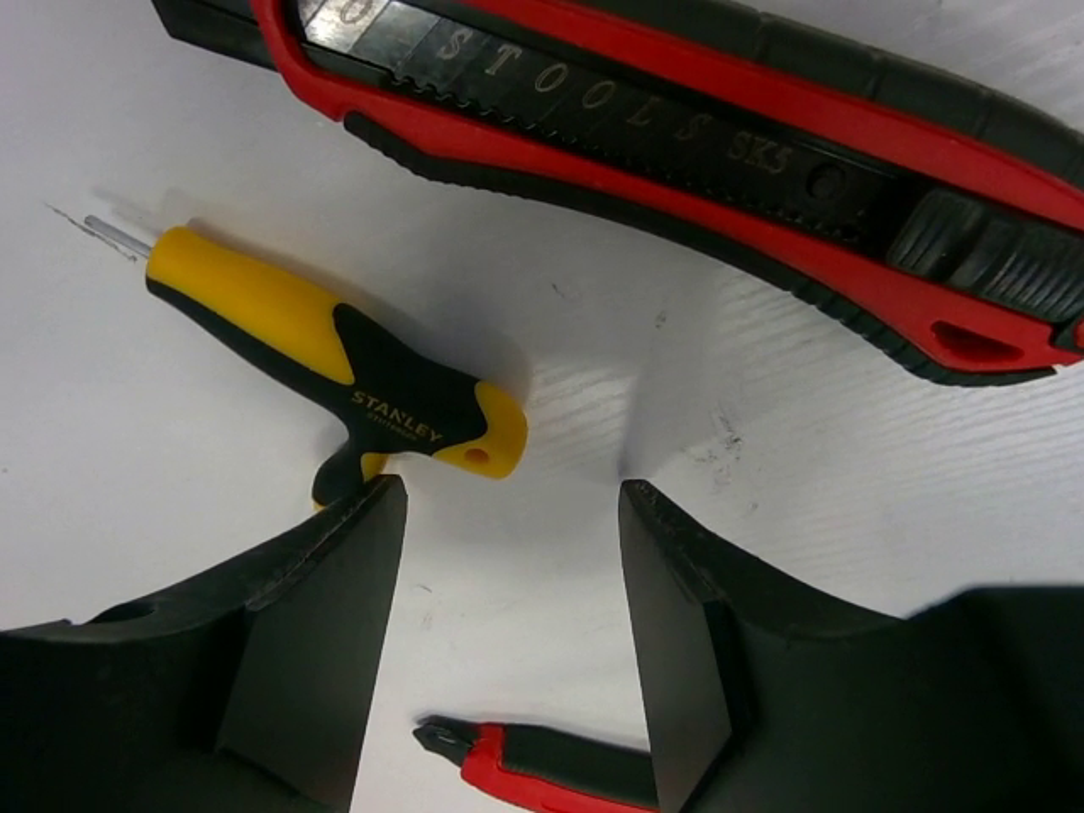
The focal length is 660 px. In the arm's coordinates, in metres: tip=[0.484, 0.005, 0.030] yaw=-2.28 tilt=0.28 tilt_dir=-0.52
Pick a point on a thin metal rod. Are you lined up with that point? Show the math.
Thin metal rod: pixel (95, 224)
Spot straight below the gripper: (513, 477)
Error right in the image ≈ -0.077 m
Error up in the image ≈ 0.059 m
Image right, in the arm's axes = (cos(yaw), sin(yaw)) = (cos(-2.28), sin(-2.28)) = (-0.651, -0.759)
Image up, in the arm's axes = (-sin(yaw), cos(yaw)) = (0.759, -0.651)
Move = error right · image right + error up · image up = -0.077 · (-0.651, -0.759) + 0.059 · (0.759, -0.651) = (0.095, 0.020) m
New position = tip + move = (0.484, 0.005) + (0.095, 0.020) = (0.579, 0.025) m
Length of the move = √(0.095² + 0.020²) = 0.097 m
Lined up (within 0.02 m)? 0.097 ≥ 0.02, so no
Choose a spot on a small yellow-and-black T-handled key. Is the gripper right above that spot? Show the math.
Small yellow-and-black T-handled key: pixel (400, 402)
Spot straight below the gripper: (513, 477)
Error right in the image ≈ -0.020 m
Error up in the image ≈ 0.029 m
Image right, in the arm's axes = (cos(yaw), sin(yaw)) = (cos(-2.28), sin(-2.28)) = (-0.651, -0.759)
Image up, in the arm's axes = (-sin(yaw), cos(yaw)) = (0.759, -0.651)
Move = error right · image right + error up · image up = -0.020 · (-0.651, -0.759) + 0.029 · (0.759, -0.651) = (0.035, -0.004) m
New position = tip + move = (0.484, 0.005) + (0.035, -0.004) = (0.519, 0.001) m
Length of the move = √(0.035² + (-0.004)²) = 0.035 m
Lined up (within 0.02 m)? 0.035 ≥ 0.02, so no
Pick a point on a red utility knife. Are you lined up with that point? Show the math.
Red utility knife: pixel (901, 195)
Spot straight below the gripper: (513, 477)
Error right in the image ≈ 0.059 m
Error up in the image ≈ 0.071 m
Image right, in the arm's axes = (cos(yaw), sin(yaw)) = (cos(-2.28), sin(-2.28)) = (-0.651, -0.759)
Image up, in the arm's axes = (-sin(yaw), cos(yaw)) = (0.759, -0.651)
Move = error right · image right + error up · image up = 0.059 · (-0.651, -0.759) + 0.071 · (0.759, -0.651) = (0.015, -0.091) m
New position = tip + move = (0.484, 0.005) + (0.015, -0.091) = (0.499, -0.086) m
Length of the move = √(0.015² + (-0.091)²) = 0.092 m
Lined up (within 0.02 m)? 0.092 ≥ 0.02, so no
